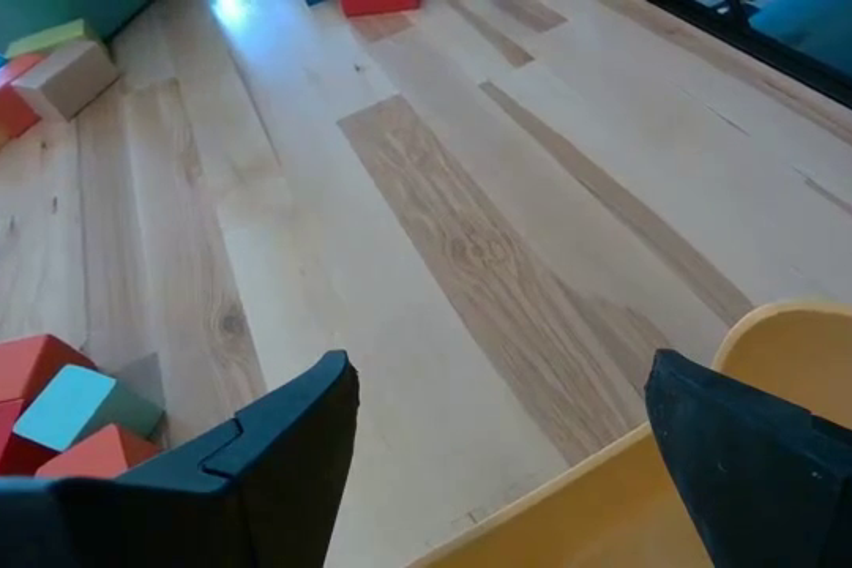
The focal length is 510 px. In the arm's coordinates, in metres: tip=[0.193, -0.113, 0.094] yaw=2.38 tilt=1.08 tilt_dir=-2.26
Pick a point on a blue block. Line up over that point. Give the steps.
Blue block: at (82, 403)
Spot straight below the gripper: (523, 513)
Offset right in the picture ≈ -0.162 m
Offset up in the picture ≈ 0.036 m
Picture right, in the arm's axes = (cos(yaw), sin(yaw)) = (cos(2.38), sin(2.38)) = (-0.724, 0.690)
Picture up, in the arm's axes = (-sin(yaw), cos(yaw)) = (-0.690, -0.724)
Move = offset right × picture right + offset up × picture up = -0.162 × (-0.724, 0.690) + 0.036 × (-0.690, -0.724) = (0.092, -0.138) m
New position = tip + move = (0.193, -0.113) + (0.092, -0.138) = (0.285, -0.251) m
Distance to move = √(0.092² + (-0.138)²) = 0.166 m
Lined up before the move (within 0.02 m)? 0.166 ≥ 0.02, so no
